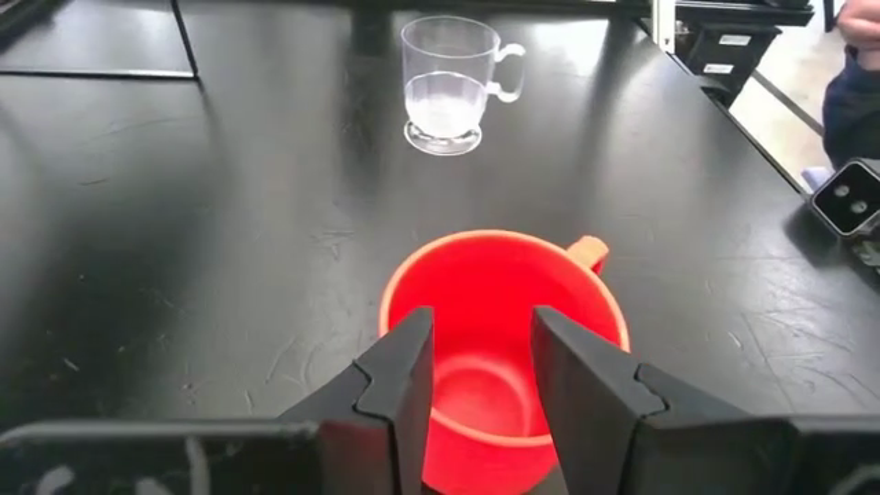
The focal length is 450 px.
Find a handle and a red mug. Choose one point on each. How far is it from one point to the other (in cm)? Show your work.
Handle: at (594, 249), depth ≈ 19.7 cm
Red mug: at (487, 274), depth ≈ 18.6 cm
Gap across the image ≈ 5.0 cm
Depth gap = 19.7 - 18.6 = 1.1 cm
Total distance = √(gap across the image² + depth gap²) = √(5.0² + 1.1²) = 5.1 cm
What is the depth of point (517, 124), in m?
0.405
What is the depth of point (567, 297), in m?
0.174
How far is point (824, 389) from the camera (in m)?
0.245
